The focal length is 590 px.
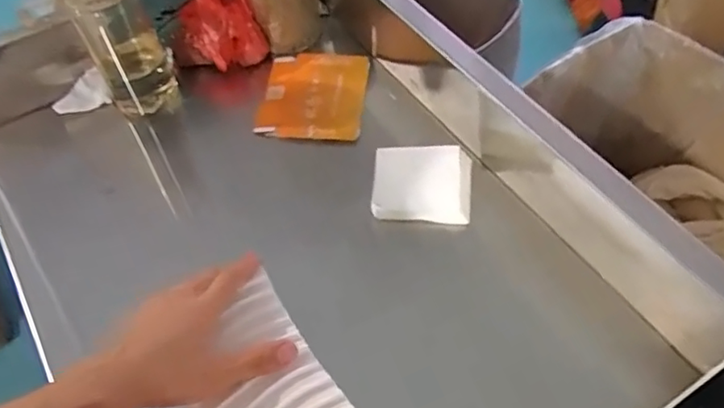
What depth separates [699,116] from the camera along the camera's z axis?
0.972m

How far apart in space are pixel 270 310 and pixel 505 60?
90.3 cm

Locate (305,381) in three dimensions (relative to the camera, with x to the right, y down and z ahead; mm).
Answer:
(-43, 137, 456)

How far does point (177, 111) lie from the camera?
0.759 meters

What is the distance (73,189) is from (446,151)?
466 mm

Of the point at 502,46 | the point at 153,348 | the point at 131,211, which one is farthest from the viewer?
the point at 502,46

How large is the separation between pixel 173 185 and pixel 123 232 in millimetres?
90

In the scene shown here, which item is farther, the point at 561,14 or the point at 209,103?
the point at 561,14

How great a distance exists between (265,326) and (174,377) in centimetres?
8.6

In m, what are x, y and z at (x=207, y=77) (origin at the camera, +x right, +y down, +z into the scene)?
(-0.210, -0.173, 0.805)

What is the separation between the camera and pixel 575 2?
7.309ft

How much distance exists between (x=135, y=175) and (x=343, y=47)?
1.070 ft

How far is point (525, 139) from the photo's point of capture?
0.679 meters

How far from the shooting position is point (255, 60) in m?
0.797

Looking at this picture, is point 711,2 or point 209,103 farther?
point 711,2

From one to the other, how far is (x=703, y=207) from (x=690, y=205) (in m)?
0.020

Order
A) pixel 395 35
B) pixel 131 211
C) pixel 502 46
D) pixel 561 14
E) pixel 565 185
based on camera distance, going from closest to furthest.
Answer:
pixel 565 185 → pixel 131 211 → pixel 395 35 → pixel 502 46 → pixel 561 14

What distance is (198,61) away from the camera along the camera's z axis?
0.791 metres

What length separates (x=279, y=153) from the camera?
736mm

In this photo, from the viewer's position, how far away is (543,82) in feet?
2.947

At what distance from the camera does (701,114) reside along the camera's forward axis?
968mm

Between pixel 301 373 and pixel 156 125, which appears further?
pixel 156 125

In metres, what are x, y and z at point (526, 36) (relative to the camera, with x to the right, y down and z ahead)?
(0.664, -0.677, 2.393)
